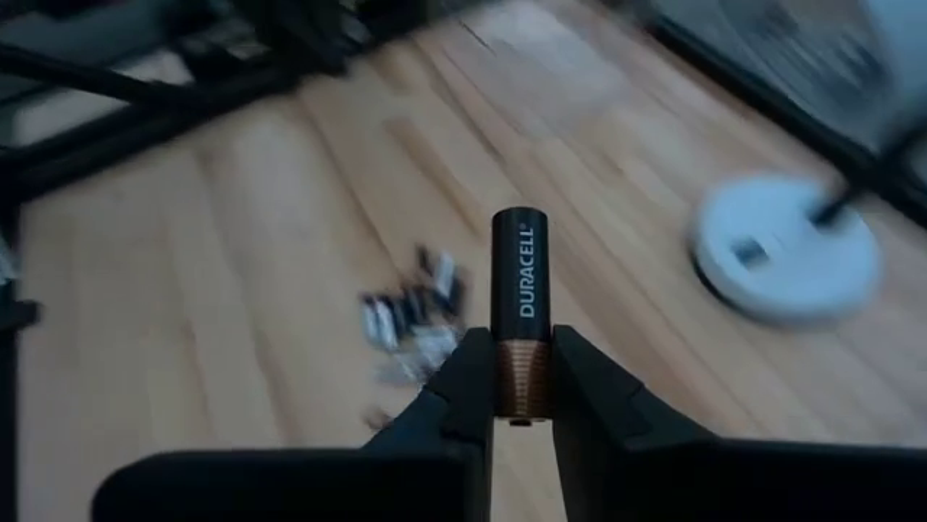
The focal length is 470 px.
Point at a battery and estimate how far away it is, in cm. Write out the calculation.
Position in the image: (517, 313)
Edge pixels: (520, 208), (520, 424)
Apparent span = 424 - 208 = 216 px
Actual span ~ 4.9 cm
Depth = focal length * actual span / apparent span = 470 * 4.9 / 216 = 10.7 cm
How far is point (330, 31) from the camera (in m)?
0.37
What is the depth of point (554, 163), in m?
0.46
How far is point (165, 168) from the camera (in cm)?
52.4
